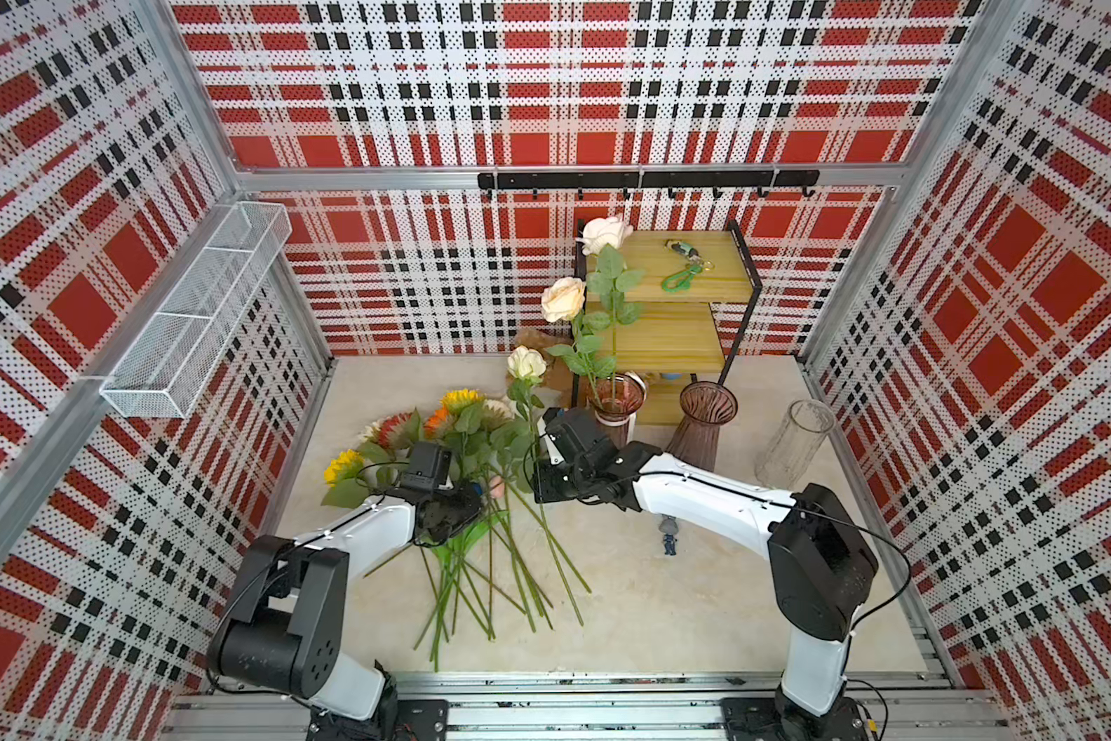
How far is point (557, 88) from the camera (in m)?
0.819
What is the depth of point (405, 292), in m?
1.155
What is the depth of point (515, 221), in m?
1.015
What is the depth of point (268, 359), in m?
1.058
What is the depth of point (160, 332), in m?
0.720
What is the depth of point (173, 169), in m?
0.792
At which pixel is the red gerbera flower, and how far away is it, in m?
(393, 432), 0.988 m
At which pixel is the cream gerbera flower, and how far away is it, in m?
(371, 431), 1.031 m
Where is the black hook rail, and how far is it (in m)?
(715, 181), 0.913 m
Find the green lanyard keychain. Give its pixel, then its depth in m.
(678, 281), 0.874 m
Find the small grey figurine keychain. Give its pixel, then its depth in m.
(669, 526), 0.948 m
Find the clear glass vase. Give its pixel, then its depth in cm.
(805, 426), 86.7 cm
